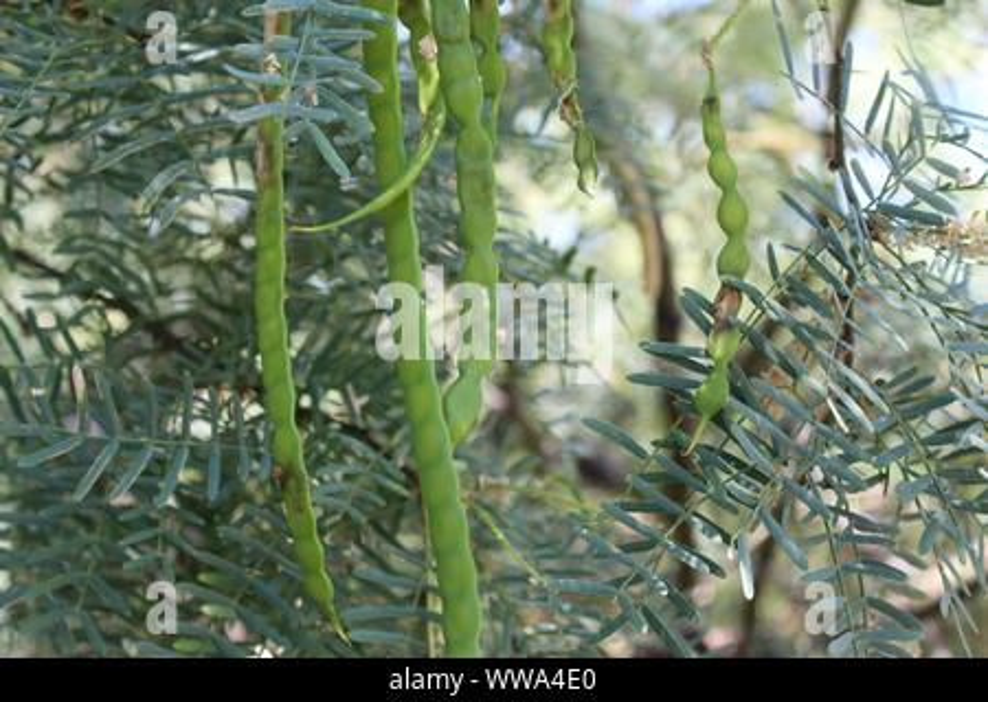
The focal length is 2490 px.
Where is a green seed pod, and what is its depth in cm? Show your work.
Pixel: (277, 345)
Opposite edges: (264, 16), (343, 635)
Size in pixels = sqrt((343 - 264)^2 + (635 - 16)^2) = 624 px
Real size ≈ 16.5 cm
Depth = focal length * real size / size in pixels = 2490 * 16.5 / 624 = 65.8 cm
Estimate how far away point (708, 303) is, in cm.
66.0
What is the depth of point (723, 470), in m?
0.659
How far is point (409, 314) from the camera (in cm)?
62.4
